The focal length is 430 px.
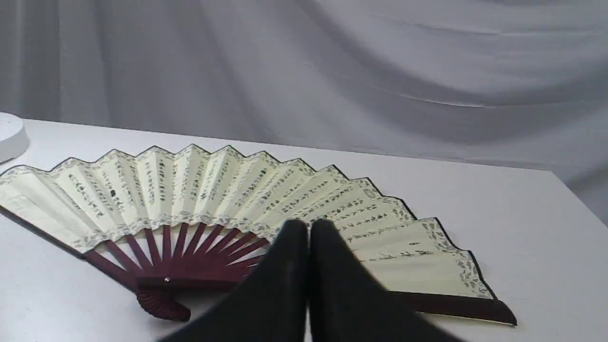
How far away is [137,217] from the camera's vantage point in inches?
19.03

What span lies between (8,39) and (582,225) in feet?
4.99

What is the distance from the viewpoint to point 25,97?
1.40 meters

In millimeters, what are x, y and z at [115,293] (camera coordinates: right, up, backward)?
(-170, -130, -385)

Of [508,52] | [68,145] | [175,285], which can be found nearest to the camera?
[175,285]

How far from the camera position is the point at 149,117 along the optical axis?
4.712 ft

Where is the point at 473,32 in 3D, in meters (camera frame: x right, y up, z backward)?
(0.496, 0.342, -1.314)

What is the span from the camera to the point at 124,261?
419mm

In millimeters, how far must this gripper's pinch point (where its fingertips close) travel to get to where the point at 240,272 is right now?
292

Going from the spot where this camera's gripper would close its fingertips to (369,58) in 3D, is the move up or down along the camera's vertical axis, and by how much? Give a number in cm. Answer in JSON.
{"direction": "up", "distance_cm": 30.4}

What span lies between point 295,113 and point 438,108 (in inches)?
18.12

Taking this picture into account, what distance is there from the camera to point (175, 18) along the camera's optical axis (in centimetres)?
131.2

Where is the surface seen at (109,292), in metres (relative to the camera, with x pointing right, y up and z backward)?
(-0.176, -0.129, -0.386)

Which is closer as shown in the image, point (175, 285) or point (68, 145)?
point (175, 285)

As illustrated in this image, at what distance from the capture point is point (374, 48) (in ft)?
4.40

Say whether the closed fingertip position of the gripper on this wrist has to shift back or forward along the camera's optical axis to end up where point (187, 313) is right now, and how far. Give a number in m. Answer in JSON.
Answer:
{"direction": "forward", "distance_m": 0.243}

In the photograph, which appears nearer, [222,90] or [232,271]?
[232,271]

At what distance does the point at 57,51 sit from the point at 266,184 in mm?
1098

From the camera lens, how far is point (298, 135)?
144.1cm

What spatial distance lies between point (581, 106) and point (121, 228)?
1.39m

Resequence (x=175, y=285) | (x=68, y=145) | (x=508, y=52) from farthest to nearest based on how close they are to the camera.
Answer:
1. (x=508, y=52)
2. (x=68, y=145)
3. (x=175, y=285)

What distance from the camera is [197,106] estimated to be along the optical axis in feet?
4.65

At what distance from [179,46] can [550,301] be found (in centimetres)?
121.0

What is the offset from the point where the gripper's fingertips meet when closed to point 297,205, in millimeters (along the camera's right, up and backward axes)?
(-13, -42, -401)

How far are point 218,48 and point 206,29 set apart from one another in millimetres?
65

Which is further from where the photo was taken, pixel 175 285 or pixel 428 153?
pixel 428 153

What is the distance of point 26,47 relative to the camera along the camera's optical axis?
132.5 cm
